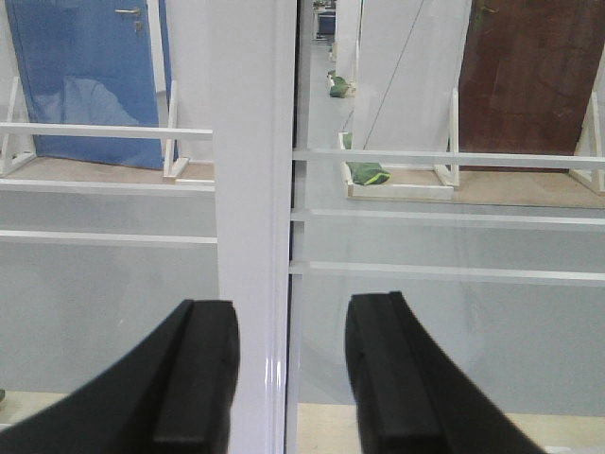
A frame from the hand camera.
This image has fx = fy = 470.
Determine whether pixel (217, 389) is positioned at a distance of less than 20 cm from the camera.
A: No B: Yes
-> B
Determine whether pixel (181, 128) is positioned at a distance of less than 30 cm from the camera.
A: No B: Yes
-> A
Determine whether pixel (340, 274) is positioned at a distance of less than 100 cm from the camera.
A: Yes B: No
-> A
Determine whether pixel (92, 124) is positioned at a distance of less than 100 cm from the camera.
A: Yes B: No
-> A
Determine whether pixel (25, 138) is positioned at a distance of less than 64 cm from the camera.
A: Yes B: No
-> A
Determine whether pixel (225, 252) is positioned at a distance of less than 90 cm from the camera.
A: Yes B: No
-> A
Can you tell how far pixel (187, 70) is from the camera?
A: 185.8 cm B: 21.5 cm C: 44.2 cm D: 90.6 cm
-> C
